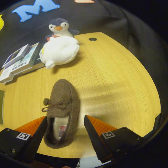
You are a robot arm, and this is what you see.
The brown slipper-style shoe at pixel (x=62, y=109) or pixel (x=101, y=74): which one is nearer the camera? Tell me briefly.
That would be the brown slipper-style shoe at pixel (x=62, y=109).
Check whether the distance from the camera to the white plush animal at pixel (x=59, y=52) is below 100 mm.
No
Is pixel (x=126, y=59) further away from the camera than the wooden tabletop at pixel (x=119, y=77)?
Yes
